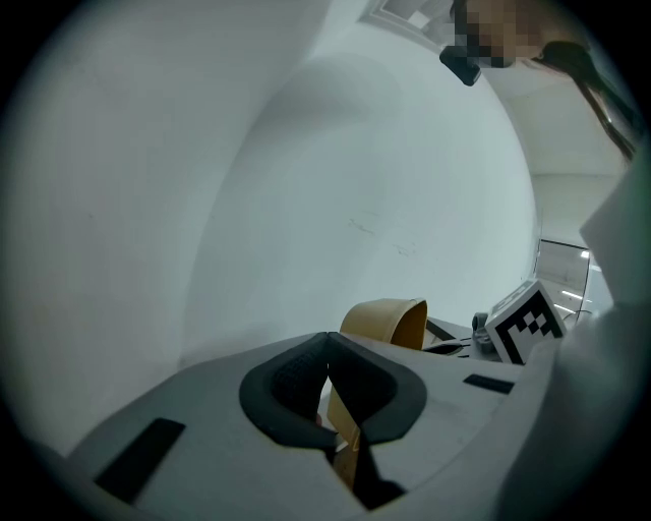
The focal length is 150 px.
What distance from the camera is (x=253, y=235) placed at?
0.258m

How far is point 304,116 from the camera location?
23.1cm

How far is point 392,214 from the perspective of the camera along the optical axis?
1.036 ft

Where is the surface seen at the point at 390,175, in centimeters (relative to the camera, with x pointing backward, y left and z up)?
(-29.6, -13.9, 18.2)

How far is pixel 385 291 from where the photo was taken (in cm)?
35.4

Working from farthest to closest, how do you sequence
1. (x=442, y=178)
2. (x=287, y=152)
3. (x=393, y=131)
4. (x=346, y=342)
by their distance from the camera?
(x=442, y=178), (x=393, y=131), (x=287, y=152), (x=346, y=342)

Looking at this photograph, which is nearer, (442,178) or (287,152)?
(287,152)

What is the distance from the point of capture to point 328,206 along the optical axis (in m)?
0.280

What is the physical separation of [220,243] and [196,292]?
0.115m

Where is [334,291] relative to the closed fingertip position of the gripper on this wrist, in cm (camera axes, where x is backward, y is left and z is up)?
(-20.9, -0.8, -1.6)

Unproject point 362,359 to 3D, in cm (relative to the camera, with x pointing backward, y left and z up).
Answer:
(-7.1, -1.9, -5.3)

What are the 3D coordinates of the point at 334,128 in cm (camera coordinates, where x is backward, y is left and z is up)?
(-24.9, -1.5, 25.7)

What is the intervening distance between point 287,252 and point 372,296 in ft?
0.716

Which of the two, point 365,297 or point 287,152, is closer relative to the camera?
point 287,152

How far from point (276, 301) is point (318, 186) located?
0.237 meters

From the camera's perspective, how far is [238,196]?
0.239 meters

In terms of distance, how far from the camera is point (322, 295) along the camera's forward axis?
31.5 centimetres

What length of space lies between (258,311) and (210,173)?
0.275 meters

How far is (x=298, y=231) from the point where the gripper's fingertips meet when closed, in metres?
0.205

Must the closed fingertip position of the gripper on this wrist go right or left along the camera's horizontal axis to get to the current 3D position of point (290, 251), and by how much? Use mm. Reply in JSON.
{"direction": "left", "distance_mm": 75}

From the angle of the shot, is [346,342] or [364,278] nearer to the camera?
[346,342]

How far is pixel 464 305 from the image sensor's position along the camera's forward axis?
0.473 metres

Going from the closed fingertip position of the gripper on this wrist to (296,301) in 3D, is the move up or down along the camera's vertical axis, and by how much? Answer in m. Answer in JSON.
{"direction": "down", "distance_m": 0.034}

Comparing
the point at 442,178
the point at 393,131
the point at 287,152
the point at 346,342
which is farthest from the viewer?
the point at 442,178

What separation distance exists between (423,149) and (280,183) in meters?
0.368

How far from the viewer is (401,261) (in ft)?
1.143

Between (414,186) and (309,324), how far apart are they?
0.401m
